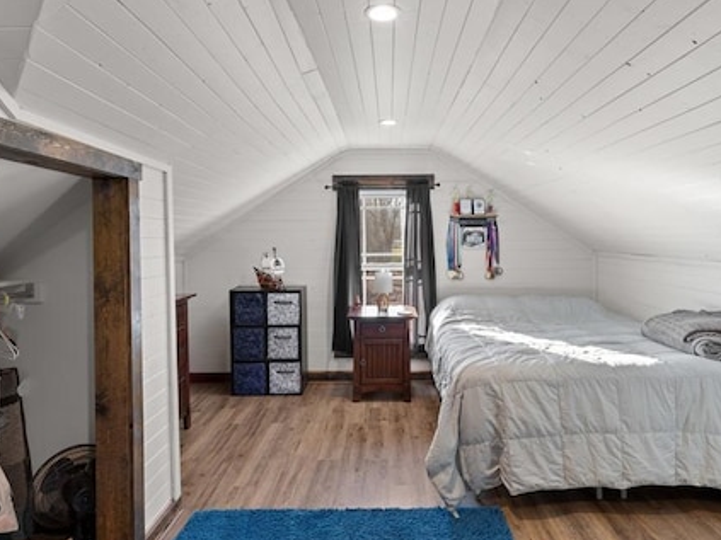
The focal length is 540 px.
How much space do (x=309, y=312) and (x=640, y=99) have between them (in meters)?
3.69

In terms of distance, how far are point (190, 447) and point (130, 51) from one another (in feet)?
8.91

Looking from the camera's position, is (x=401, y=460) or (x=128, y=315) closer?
(x=128, y=315)

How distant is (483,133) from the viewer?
3268mm

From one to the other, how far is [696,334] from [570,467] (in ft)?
3.35

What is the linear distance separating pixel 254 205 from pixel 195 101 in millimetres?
2804

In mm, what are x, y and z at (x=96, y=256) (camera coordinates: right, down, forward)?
(-1013, -55, 2132)

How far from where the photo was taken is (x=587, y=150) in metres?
2.50

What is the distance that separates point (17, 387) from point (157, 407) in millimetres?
610

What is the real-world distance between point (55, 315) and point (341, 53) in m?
1.68

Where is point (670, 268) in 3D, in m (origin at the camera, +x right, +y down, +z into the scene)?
(2.10, -0.01, 3.57)

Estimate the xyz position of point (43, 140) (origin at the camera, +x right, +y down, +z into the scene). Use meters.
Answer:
(-0.91, -0.37, 1.59)

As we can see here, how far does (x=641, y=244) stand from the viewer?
3.61 metres

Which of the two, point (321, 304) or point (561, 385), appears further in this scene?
point (321, 304)

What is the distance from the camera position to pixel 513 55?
6.32 feet

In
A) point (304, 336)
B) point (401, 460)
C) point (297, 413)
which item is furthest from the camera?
point (304, 336)

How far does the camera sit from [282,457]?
333 cm

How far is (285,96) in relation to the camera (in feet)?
8.32

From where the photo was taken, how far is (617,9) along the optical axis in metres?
1.35

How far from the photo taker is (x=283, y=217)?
499cm

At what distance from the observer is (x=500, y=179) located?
4.43m

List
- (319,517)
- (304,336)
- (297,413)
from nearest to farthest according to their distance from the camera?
(319,517)
(297,413)
(304,336)

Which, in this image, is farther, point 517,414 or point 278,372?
point 278,372
